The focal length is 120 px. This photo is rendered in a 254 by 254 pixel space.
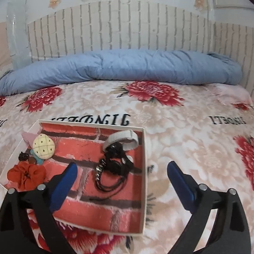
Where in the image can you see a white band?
(121, 139)

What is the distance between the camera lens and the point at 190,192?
0.068m

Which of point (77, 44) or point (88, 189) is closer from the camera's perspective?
point (88, 189)

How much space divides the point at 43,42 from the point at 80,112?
39.54 inches

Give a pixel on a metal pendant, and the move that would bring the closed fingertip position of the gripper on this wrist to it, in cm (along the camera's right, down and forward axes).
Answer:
(99,169), offset (-4.8, 4.5, 9.2)

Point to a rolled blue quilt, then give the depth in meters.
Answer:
(121,66), 0.585 meters

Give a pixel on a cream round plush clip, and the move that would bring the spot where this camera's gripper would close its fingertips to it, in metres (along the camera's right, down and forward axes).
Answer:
(43, 148), offset (-0.185, 0.011, 0.096)

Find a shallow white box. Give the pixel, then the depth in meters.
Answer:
[143,156], 0.246 meters

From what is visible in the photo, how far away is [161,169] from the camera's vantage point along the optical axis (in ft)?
0.794

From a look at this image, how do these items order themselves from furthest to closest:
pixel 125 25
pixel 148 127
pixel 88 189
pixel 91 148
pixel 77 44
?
pixel 77 44, pixel 125 25, pixel 148 127, pixel 91 148, pixel 88 189

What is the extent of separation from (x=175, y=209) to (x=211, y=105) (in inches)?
19.71

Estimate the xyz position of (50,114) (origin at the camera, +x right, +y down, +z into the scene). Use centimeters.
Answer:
(-29.1, -5.0, 38.8)

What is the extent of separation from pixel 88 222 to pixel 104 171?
0.370 ft

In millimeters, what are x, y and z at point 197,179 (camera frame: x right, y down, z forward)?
(156, 115, 213)

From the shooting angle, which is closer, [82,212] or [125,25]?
[82,212]

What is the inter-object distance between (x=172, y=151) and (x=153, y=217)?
161 millimetres

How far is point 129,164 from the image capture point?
23.2cm

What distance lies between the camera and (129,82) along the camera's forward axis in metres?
0.604

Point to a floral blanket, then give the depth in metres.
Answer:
[199, 140], 0.300 metres

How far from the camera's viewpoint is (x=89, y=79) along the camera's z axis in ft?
2.046

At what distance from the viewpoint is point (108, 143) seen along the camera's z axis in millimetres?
256

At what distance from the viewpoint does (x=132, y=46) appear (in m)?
0.858

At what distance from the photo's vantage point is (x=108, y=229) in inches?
5.76
